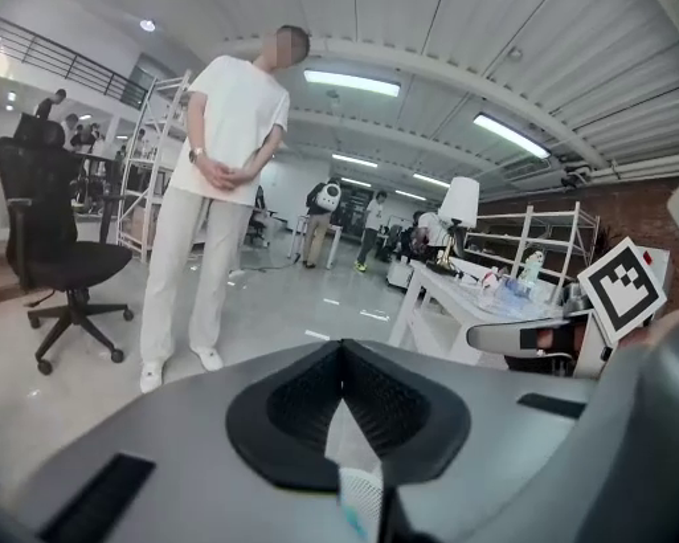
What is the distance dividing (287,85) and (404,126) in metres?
2.209

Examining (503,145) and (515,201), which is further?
(515,201)

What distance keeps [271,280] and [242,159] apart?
69.75 inches

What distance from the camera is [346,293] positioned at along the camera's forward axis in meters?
2.601

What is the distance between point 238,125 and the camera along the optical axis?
24.02 inches

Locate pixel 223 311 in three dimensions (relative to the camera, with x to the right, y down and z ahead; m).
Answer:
(-0.885, 0.327, 1.410)

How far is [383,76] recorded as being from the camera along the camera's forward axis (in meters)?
1.842

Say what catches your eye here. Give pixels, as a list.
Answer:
- black office chair (60, 252)

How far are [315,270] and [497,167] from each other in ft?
13.585

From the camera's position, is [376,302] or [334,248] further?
[334,248]

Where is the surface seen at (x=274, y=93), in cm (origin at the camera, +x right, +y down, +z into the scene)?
(-29.1, -77.7, 65.2)

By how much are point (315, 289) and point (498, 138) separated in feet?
12.246

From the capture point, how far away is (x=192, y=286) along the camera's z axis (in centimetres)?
156.3

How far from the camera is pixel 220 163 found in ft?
1.944

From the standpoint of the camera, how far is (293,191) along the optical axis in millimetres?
5177

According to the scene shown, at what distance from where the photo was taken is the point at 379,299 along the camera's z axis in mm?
2681

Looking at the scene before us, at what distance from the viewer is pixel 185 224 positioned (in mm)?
639

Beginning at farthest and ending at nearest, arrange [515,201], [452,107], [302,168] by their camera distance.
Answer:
[302,168]
[515,201]
[452,107]
